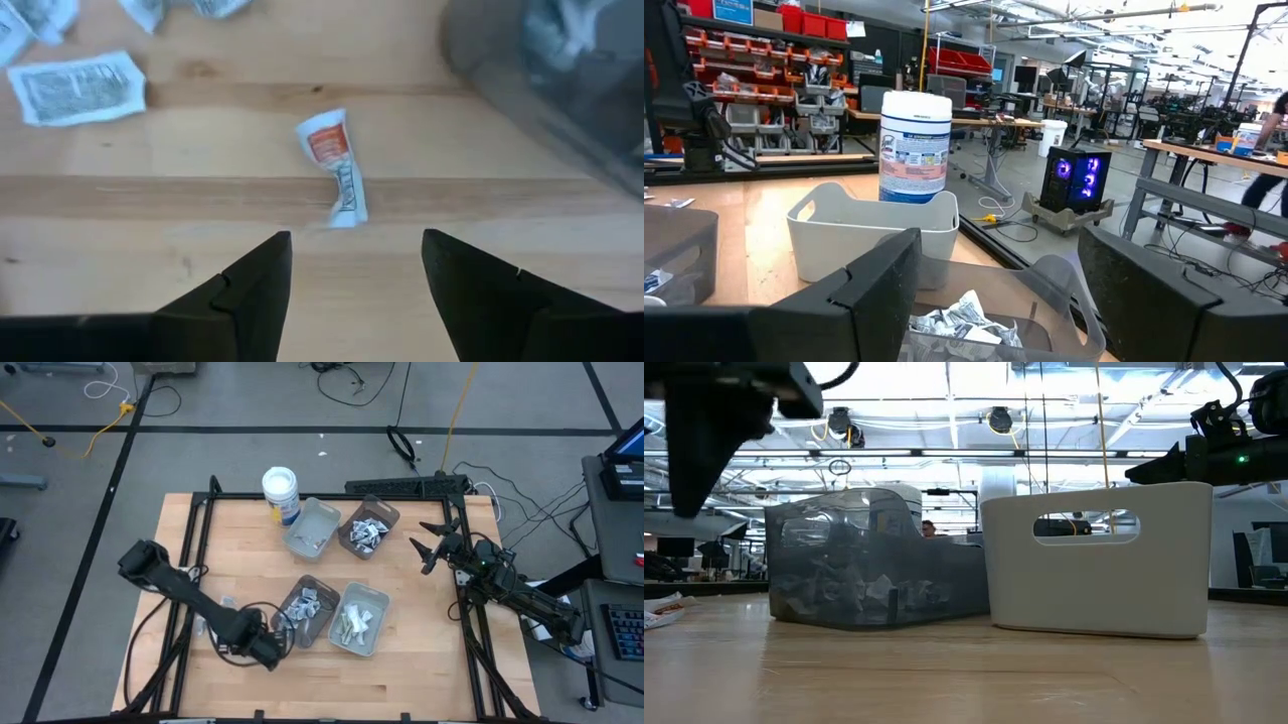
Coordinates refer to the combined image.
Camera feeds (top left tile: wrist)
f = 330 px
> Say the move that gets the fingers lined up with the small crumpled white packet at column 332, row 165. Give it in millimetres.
6 mm to the left, then 8 mm up
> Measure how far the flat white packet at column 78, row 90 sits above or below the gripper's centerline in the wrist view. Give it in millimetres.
46 mm up
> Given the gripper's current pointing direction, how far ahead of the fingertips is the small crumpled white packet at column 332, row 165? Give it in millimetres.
64 mm
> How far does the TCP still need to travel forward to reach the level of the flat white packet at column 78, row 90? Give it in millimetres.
62 mm
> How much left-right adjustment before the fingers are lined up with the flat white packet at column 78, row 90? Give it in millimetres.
127 mm to the left
